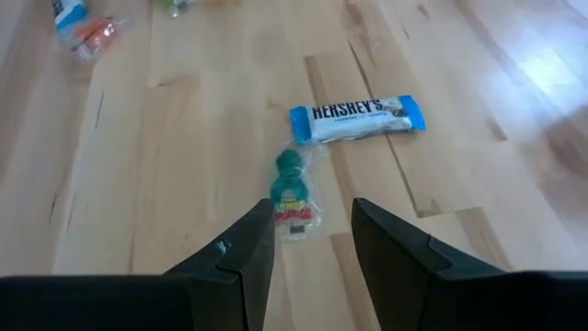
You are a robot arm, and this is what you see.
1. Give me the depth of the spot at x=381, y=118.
0.210 m
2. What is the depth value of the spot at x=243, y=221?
0.084 m
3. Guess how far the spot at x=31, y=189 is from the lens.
0.197 m
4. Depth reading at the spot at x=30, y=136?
0.217 m
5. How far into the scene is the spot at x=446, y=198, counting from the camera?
0.194 m
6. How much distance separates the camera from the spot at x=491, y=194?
0.196 m
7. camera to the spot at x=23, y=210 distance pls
0.190 m
